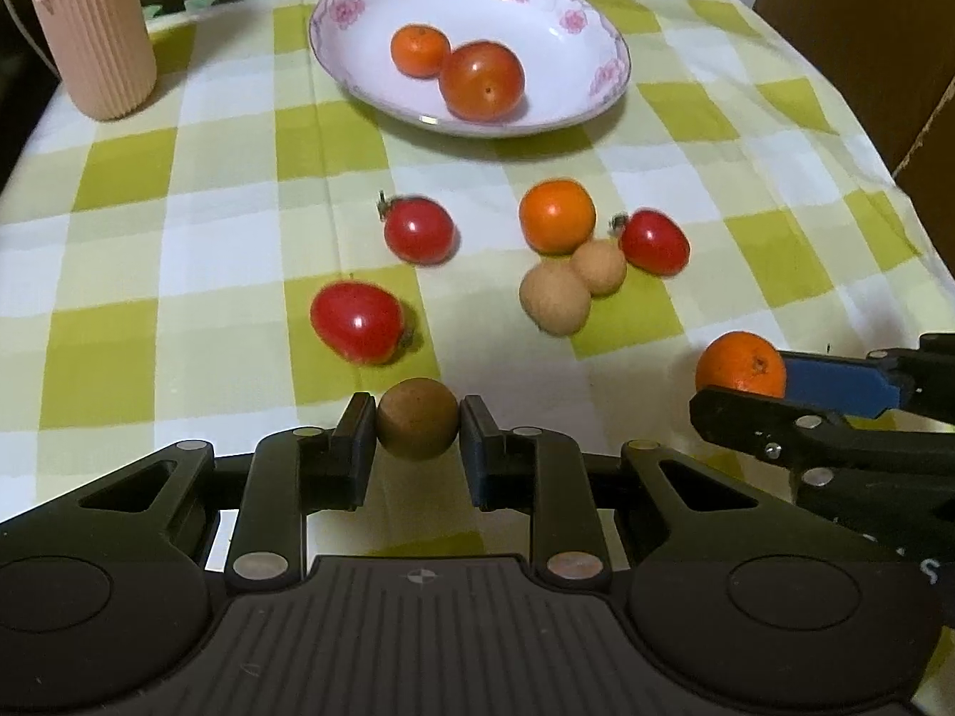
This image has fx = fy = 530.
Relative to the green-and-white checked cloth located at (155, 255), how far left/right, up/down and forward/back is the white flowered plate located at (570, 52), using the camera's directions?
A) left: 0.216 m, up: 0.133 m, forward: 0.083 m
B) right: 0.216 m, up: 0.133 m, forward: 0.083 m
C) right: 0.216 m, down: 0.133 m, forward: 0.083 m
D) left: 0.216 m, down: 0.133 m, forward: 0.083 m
B)
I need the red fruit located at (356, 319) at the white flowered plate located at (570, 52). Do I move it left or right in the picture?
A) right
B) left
A)
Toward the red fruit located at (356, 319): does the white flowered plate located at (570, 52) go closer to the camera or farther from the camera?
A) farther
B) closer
B)
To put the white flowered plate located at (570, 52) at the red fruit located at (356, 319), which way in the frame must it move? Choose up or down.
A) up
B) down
B)
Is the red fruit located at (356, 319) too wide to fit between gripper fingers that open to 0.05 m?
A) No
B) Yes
A)
